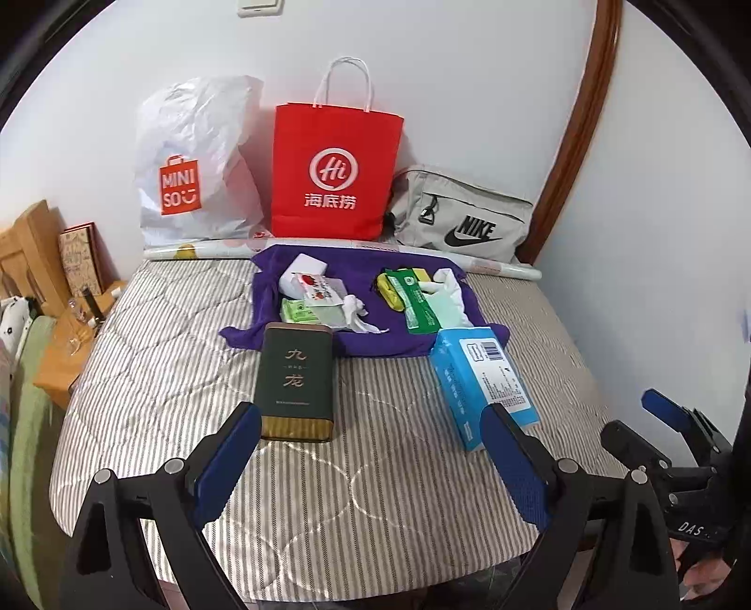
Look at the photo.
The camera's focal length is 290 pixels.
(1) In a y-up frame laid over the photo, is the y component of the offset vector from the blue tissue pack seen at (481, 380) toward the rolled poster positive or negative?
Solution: positive
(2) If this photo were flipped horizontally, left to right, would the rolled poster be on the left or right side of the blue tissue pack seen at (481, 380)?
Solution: right
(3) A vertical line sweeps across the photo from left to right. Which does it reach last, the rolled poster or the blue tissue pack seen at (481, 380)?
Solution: the blue tissue pack
